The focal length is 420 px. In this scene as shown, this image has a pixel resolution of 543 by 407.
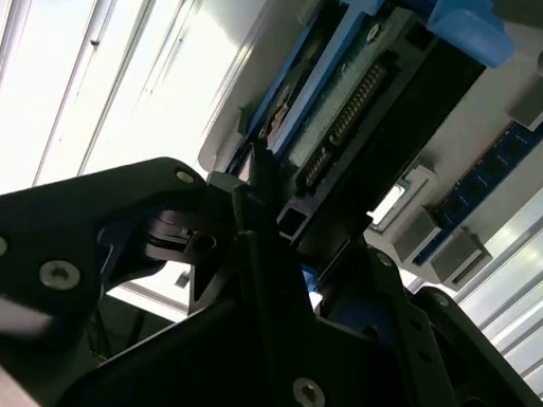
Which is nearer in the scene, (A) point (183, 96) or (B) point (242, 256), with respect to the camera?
(B) point (242, 256)

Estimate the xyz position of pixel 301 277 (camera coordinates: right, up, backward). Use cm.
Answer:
(0.6, -1.6, -9.0)

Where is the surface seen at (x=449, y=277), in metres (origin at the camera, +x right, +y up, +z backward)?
(0.122, -0.051, -0.288)

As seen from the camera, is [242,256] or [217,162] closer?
[242,256]

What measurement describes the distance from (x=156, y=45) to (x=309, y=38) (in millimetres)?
93

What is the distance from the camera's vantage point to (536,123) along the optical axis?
0.240 m

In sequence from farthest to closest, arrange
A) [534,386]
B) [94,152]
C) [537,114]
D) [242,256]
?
[534,386], [94,152], [537,114], [242,256]

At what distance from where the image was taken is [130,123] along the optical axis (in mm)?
263

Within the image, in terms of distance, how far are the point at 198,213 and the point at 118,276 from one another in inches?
0.97

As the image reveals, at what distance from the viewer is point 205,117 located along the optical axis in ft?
0.860

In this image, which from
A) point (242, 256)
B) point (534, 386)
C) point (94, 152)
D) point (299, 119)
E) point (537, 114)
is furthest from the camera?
point (534, 386)

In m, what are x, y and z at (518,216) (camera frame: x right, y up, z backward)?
(0.176, -0.009, -0.301)

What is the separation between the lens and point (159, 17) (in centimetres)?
23.4

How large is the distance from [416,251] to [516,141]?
89mm

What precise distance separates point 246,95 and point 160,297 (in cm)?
18.0

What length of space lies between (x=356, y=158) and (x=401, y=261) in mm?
191

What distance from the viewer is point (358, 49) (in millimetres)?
129

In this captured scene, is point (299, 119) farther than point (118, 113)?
No

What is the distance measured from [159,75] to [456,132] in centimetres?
18.4

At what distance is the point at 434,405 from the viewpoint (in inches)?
2.89

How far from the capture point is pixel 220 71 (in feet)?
0.814

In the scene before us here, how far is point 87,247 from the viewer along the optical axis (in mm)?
74

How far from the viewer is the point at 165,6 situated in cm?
23.1
